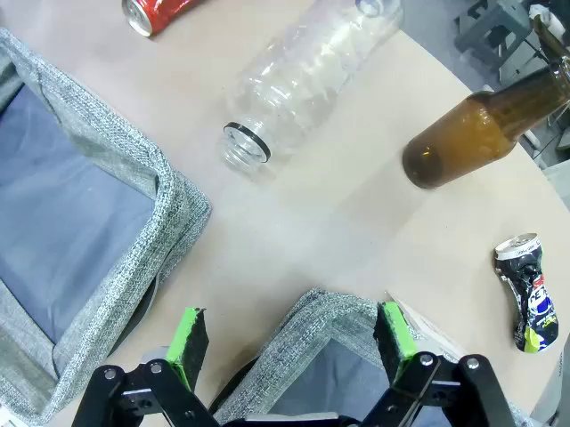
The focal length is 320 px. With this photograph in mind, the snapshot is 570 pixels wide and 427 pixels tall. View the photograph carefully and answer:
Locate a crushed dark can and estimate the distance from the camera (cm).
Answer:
(527, 294), 26.1 cm

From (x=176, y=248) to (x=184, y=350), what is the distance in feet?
0.49

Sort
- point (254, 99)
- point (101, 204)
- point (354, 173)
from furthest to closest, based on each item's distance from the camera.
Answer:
point (354, 173) > point (101, 204) > point (254, 99)

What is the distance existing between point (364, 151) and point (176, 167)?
0.573 ft

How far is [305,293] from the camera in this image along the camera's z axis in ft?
0.88

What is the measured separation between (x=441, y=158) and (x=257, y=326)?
21.2 cm

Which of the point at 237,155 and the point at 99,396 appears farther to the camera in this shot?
the point at 237,155

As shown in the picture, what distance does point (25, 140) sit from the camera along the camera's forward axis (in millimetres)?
239

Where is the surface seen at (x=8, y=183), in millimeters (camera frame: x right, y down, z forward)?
(-274, -35, 231)

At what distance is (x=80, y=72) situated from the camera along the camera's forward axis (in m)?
0.26

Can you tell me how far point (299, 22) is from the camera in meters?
0.24

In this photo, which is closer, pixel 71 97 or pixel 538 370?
pixel 71 97

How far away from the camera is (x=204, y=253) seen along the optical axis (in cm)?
25.9

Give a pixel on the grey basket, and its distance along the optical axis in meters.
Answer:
(334, 311), 0.181 meters

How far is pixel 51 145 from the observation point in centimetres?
24.4

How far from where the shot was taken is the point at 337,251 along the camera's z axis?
0.911 ft

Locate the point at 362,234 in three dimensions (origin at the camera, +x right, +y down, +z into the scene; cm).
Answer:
(7.0, 1.4, 28.4)

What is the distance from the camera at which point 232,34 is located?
0.29 meters

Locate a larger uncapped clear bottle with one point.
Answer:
[303, 72]

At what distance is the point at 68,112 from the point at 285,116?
0.15 meters
